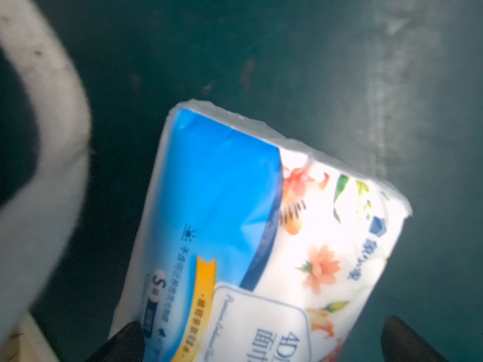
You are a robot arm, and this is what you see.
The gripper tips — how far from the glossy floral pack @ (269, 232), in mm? 41 mm
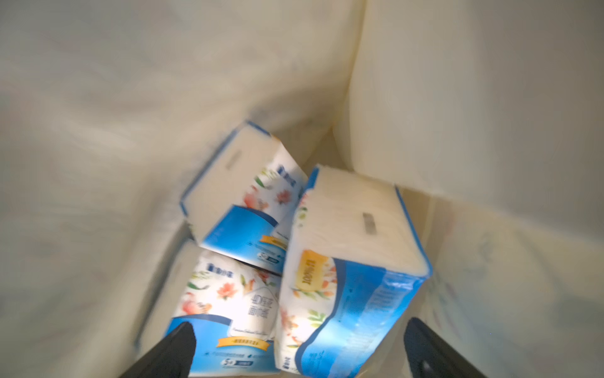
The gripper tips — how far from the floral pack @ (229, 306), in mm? 94 mm
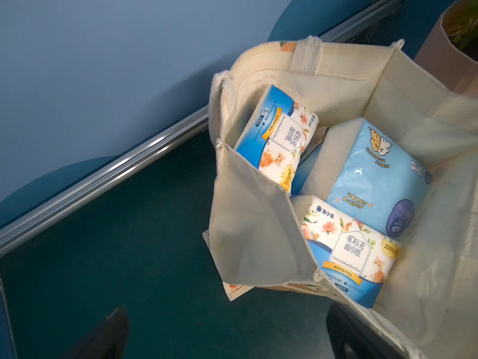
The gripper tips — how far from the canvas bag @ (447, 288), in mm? 234 mm
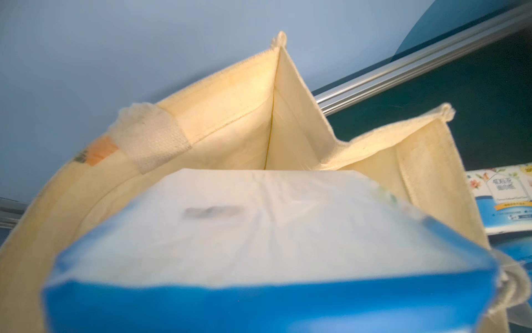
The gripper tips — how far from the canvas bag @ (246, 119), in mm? 105 mm
